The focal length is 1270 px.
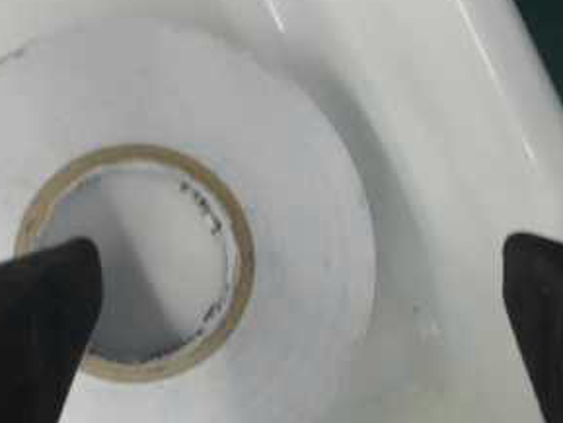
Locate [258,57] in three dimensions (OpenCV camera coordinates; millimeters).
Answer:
(-4, -24, 200)

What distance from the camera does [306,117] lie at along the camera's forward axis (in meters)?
0.20

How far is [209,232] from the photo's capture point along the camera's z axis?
20.4 cm

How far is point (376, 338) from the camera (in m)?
0.21

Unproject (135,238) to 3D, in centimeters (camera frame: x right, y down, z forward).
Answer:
(-2.3, 0.4, 20.3)

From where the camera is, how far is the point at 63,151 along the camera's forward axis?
196mm

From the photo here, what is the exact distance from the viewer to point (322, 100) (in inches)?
8.38

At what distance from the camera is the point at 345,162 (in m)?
0.20

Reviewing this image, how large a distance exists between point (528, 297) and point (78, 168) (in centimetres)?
8.0

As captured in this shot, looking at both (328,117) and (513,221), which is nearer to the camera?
(513,221)

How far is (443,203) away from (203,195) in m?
0.04

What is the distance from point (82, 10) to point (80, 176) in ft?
0.11

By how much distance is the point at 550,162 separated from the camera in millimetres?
176

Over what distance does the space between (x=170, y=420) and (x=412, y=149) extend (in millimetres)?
58

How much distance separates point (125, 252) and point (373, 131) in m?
0.04

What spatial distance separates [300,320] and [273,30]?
0.05 metres

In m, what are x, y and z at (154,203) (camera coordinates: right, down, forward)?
(-0.020, -0.001, 0.202)

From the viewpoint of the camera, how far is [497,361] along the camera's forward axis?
20.8 centimetres

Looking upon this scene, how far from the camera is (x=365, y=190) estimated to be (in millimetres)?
212
